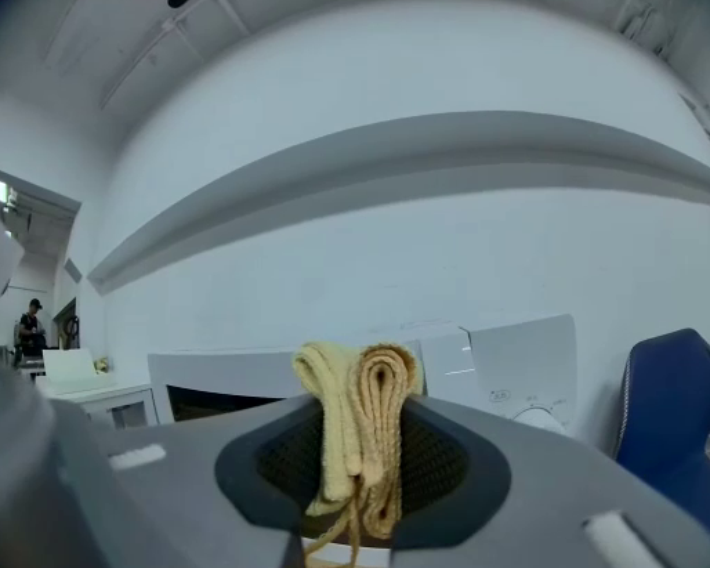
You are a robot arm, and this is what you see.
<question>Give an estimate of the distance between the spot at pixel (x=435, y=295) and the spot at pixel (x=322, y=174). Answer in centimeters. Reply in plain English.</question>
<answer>Straight-line distance, the spot at pixel (x=435, y=295) to the spot at pixel (x=322, y=174): 52.7 cm.</answer>
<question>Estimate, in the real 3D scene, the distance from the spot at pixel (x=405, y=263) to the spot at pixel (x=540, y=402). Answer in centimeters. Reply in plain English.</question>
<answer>In the real scene, the spot at pixel (x=405, y=263) and the spot at pixel (x=540, y=402) are separated by 48.2 cm, point to point.</answer>
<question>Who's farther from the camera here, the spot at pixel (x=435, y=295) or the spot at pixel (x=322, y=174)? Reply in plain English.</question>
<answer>Of the spot at pixel (x=435, y=295) and the spot at pixel (x=322, y=174), the one farther from the camera is the spot at pixel (x=322, y=174).</answer>
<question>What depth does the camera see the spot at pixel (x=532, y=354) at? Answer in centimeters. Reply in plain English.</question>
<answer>Along the camera's viewing axis, the spot at pixel (x=532, y=354) is 10.5 cm out.</answer>
